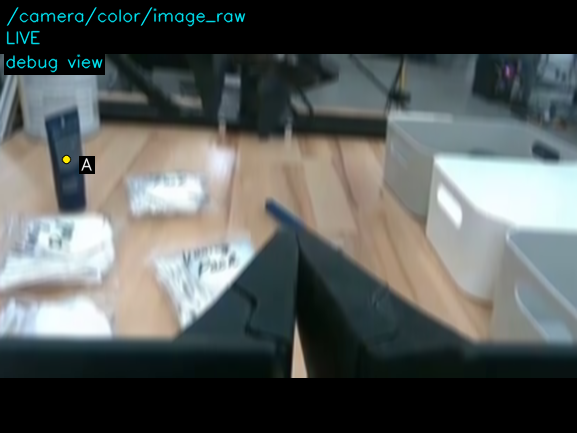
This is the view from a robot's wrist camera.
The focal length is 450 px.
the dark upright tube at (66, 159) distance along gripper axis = 13 in.
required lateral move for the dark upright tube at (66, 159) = Left.
